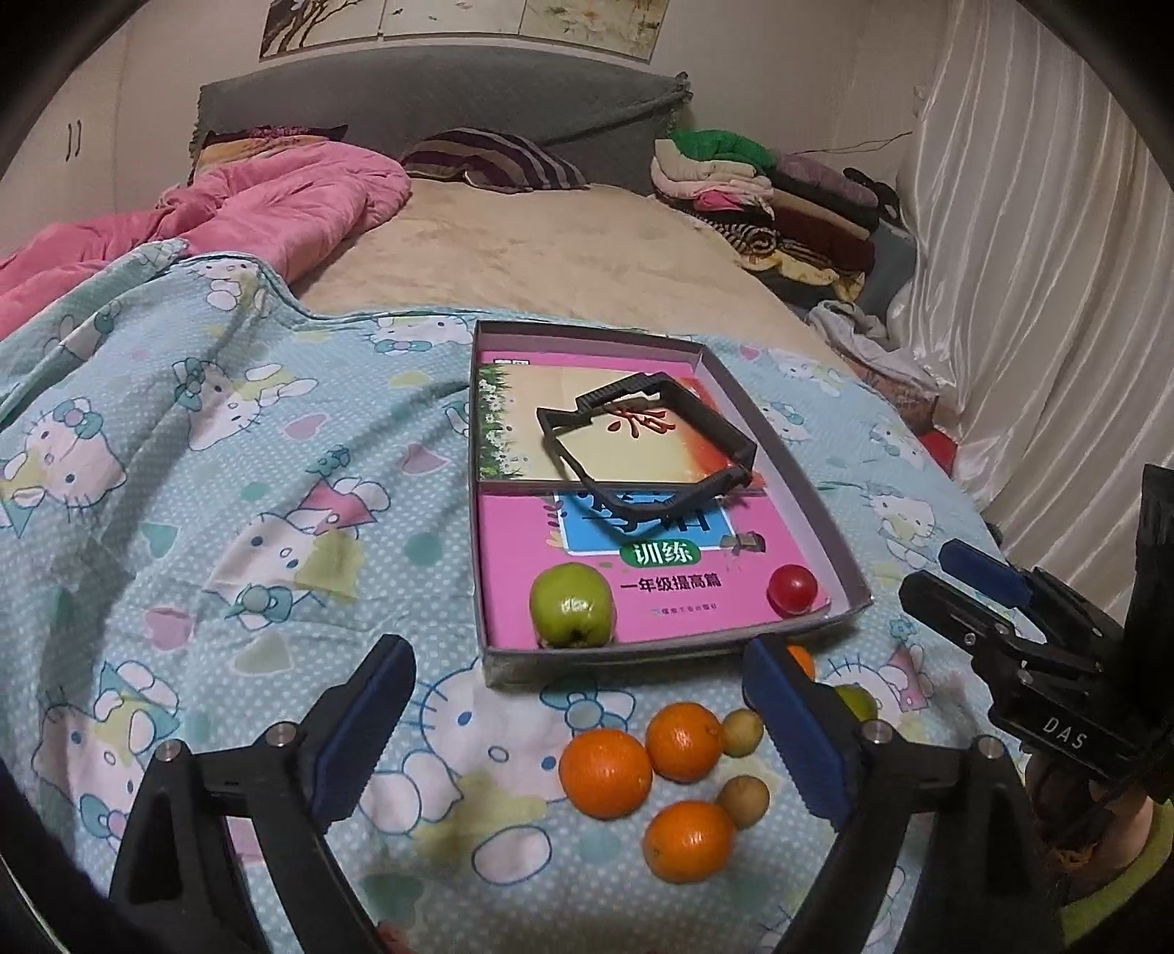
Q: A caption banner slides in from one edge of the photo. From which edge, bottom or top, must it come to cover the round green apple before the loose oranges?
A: top
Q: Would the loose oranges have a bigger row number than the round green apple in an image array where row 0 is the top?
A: yes
